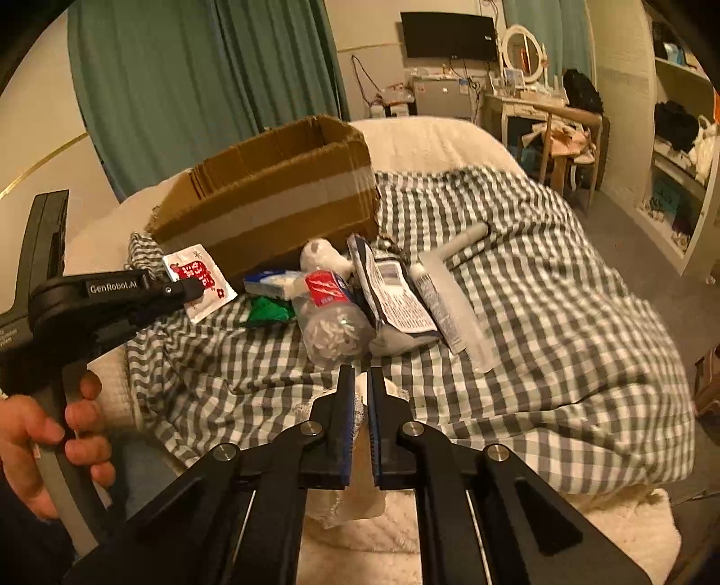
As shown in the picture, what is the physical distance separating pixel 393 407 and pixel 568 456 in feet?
0.461

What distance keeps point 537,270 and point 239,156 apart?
0.496 meters

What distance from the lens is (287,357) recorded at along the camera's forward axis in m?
0.265

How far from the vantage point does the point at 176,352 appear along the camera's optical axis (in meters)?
0.281

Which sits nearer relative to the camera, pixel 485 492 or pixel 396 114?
pixel 485 492

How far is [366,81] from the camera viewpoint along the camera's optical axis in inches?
67.81

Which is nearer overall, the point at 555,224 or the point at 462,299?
the point at 462,299

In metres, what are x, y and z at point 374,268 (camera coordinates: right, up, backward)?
(0.015, 0.034, -0.285)

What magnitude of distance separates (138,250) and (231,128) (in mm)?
2043

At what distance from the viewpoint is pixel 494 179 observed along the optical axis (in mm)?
393

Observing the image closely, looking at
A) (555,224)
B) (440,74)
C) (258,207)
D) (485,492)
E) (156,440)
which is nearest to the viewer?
(485,492)

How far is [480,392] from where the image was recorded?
8.00 inches

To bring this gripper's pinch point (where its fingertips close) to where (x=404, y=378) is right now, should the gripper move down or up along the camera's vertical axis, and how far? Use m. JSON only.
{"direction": "down", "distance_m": 0.029}

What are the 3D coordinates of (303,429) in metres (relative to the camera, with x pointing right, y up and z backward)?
(-0.017, -0.039, -0.078)

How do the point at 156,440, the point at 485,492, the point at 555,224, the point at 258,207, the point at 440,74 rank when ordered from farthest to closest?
the point at 440,74
the point at 555,224
the point at 258,207
the point at 156,440
the point at 485,492

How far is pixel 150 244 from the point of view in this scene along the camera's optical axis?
45.5 cm

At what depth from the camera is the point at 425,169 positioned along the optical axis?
48.1 cm

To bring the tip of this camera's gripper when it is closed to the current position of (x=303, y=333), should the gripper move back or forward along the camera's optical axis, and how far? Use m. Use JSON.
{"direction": "forward", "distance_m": 0.116}

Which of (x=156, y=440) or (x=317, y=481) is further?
(x=156, y=440)

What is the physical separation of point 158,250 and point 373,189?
44.5 centimetres

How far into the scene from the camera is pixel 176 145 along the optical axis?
122.4 centimetres

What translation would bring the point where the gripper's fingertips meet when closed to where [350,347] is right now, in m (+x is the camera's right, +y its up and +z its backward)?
(-0.009, -0.005, -0.118)

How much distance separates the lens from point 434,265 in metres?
0.305

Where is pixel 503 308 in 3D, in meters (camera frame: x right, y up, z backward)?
(0.140, -0.007, -0.244)

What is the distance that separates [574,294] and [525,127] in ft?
6.361

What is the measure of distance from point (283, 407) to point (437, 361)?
144 millimetres

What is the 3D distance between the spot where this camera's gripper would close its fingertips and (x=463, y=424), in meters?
0.110
